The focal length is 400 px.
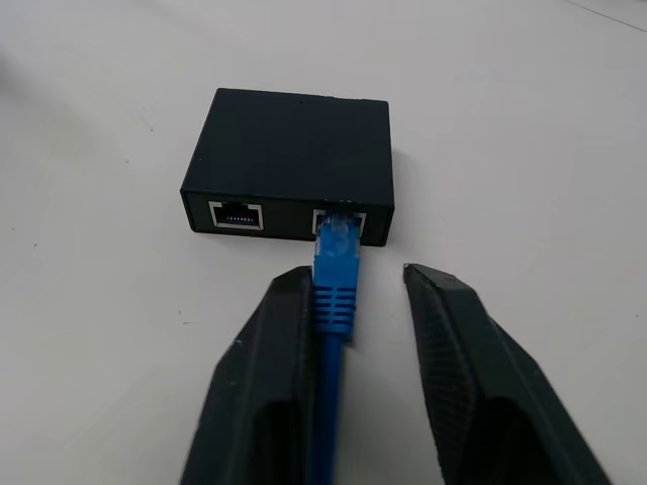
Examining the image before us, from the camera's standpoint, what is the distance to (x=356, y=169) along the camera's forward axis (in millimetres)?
102

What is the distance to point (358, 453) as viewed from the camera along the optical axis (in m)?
0.08

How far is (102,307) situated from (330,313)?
5.4 cm

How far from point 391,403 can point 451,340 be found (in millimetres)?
27

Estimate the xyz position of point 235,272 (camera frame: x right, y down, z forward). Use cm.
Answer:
(-2.1, 0.8, 10.2)

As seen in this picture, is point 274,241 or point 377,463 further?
point 274,241

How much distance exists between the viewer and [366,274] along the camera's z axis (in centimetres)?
10.4

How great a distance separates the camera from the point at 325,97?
0.386ft

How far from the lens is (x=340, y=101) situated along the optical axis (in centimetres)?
11.7

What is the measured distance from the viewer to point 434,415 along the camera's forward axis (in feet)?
0.24

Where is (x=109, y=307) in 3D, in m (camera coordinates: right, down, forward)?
(-0.050, 0.016, 0.095)

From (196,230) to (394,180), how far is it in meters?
0.06

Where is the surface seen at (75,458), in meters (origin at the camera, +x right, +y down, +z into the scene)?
(-0.048, 0.043, 0.078)

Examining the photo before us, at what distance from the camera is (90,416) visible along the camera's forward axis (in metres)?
0.08

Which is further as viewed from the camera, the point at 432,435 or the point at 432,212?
the point at 432,212

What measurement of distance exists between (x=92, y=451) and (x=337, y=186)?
0.251ft

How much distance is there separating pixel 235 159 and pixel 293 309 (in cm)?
4.7

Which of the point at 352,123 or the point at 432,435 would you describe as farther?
the point at 352,123

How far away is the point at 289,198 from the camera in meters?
0.10

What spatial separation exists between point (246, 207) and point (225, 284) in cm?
2.0

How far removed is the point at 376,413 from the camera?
0.08 meters
